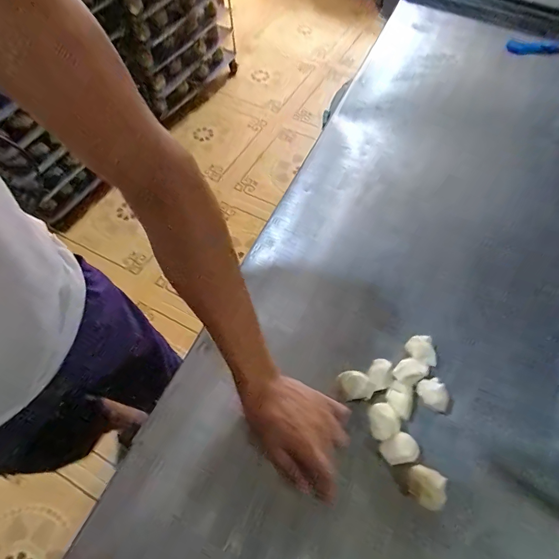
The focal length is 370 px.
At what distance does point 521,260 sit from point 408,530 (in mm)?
412

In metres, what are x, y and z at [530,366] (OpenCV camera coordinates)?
(0.344, 0.119, 0.494)

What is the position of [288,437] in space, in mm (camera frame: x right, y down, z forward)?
(11, 178, 410)

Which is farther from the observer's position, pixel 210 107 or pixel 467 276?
pixel 210 107

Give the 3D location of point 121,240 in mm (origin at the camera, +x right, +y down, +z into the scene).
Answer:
(-677, -169, 1602)

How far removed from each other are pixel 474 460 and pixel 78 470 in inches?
44.71

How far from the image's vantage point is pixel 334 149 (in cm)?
71.7

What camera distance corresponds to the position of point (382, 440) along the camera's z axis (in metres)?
0.44

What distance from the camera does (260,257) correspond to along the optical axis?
0.58 meters

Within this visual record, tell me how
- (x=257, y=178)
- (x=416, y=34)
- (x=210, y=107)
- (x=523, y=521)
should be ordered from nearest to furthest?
(x=523, y=521), (x=416, y=34), (x=257, y=178), (x=210, y=107)

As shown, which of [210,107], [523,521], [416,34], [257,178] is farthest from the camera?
[210,107]

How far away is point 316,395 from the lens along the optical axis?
45.7 cm

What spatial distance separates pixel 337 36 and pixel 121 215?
1.70 meters

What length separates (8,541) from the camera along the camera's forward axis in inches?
40.27

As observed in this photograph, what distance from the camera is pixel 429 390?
0.45m

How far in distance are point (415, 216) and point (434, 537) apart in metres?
0.44

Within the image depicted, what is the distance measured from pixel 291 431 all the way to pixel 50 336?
307 millimetres

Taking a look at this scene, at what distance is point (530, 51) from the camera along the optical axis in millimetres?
905

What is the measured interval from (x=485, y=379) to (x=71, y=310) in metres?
0.57

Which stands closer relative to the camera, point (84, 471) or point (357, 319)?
point (357, 319)

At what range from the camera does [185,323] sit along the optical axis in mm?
1410

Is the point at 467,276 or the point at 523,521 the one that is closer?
the point at 523,521

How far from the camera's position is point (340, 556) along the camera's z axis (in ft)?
1.31
